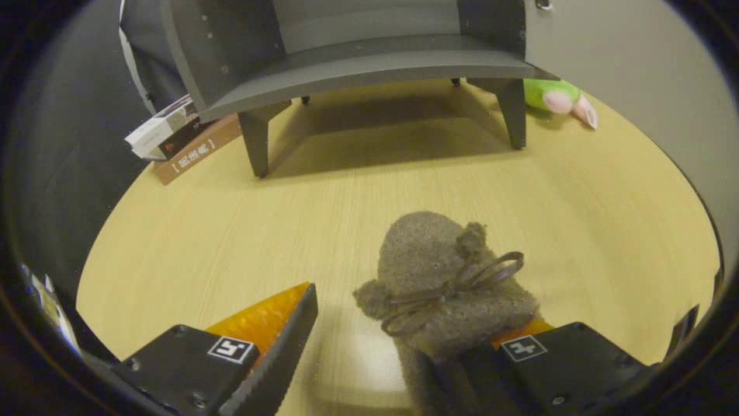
Operator: please estimate depth for the spot at (246,235)
Options: 35.1 cm | 51.1 cm | 24.1 cm | 16.6 cm
Robot: 24.1 cm
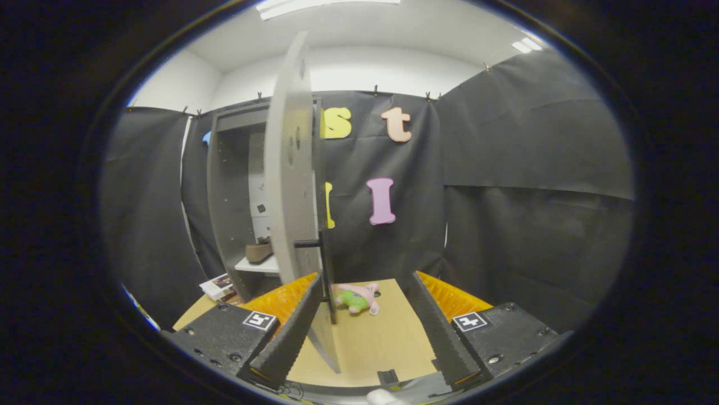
Operator: please estimate depth for the spot at (464,277)
Options: 400.7 cm | 143.8 cm | 240.1 cm | 86.2 cm
Robot: 86.2 cm
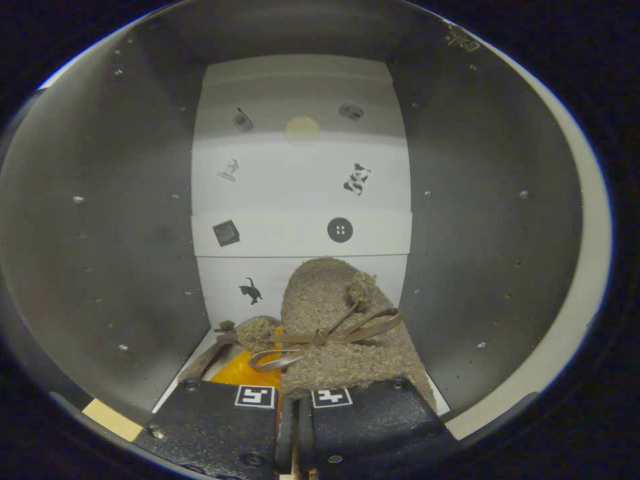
Operator: please estimate depth for the spot at (398,287)
Options: 67.6 cm | 33.7 cm
Robot: 33.7 cm
